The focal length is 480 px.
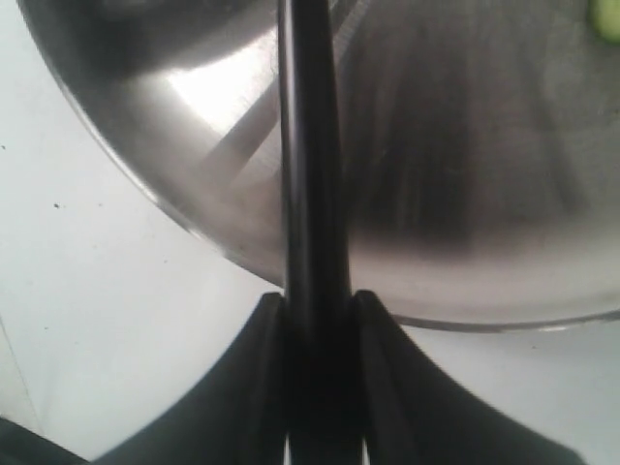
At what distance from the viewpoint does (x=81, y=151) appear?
0.17 metres

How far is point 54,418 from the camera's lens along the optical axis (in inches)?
8.45

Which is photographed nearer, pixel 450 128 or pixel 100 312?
pixel 450 128

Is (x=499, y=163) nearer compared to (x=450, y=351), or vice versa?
(x=499, y=163)

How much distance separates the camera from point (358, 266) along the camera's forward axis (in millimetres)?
155

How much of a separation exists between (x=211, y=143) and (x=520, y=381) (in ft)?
0.43

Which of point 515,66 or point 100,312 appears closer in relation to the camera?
point 515,66

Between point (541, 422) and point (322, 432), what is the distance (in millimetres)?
116

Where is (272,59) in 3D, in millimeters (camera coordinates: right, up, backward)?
(-11, 46, -143)

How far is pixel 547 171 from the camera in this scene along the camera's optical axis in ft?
0.45

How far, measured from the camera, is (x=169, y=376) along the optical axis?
195 mm

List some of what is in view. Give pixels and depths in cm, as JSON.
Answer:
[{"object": "knife", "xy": [308, 145], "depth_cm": 10.1}, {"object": "green vegetable", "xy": [609, 17], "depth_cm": 12.2}, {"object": "steel plate", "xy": [465, 272], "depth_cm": 15.0}]

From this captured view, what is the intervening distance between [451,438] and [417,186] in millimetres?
94

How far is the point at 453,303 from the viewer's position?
15.3 centimetres

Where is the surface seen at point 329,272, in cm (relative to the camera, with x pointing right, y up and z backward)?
(0.4, -1.3, -10.0)

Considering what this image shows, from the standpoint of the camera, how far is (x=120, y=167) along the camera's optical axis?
166 millimetres

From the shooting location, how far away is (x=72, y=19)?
0.15 meters
